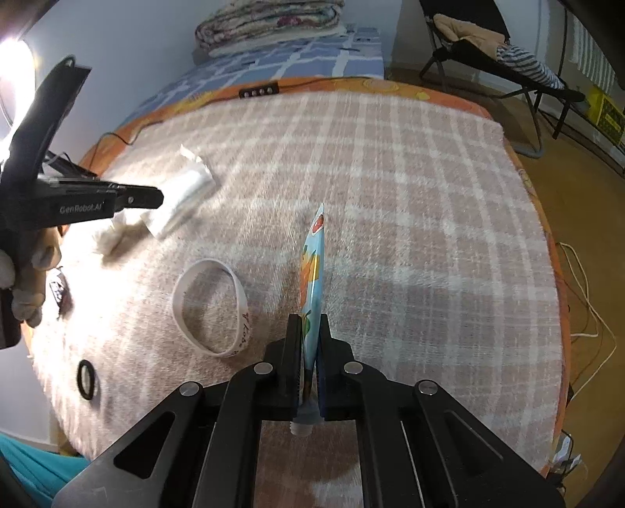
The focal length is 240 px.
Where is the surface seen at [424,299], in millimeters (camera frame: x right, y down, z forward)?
(78, 26, 146)

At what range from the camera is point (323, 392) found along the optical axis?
0.231ft

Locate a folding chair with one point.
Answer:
[478,57]

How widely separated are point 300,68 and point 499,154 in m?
0.50

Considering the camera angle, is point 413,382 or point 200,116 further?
point 200,116

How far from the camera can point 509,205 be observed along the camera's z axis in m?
0.17

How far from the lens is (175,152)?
281mm

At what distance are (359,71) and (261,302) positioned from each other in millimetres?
526

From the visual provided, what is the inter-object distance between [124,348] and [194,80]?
3.070ft

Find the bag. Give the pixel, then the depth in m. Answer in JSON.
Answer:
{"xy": [187, 195], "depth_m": 0.226}

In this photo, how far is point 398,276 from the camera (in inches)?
6.14

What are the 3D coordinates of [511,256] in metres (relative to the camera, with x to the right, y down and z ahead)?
(0.172, -0.003, 0.148)

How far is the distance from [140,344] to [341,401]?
0.17 metres

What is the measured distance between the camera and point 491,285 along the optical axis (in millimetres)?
141

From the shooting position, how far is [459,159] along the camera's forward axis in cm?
20.5

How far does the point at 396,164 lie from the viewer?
0.21m

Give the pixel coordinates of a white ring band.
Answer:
[210, 309]

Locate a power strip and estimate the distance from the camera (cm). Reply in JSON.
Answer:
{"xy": [258, 91], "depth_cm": 33.3}

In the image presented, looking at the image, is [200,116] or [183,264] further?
[200,116]

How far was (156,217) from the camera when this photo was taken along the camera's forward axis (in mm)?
220

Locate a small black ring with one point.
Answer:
[84,379]

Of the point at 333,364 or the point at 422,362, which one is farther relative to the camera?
the point at 422,362
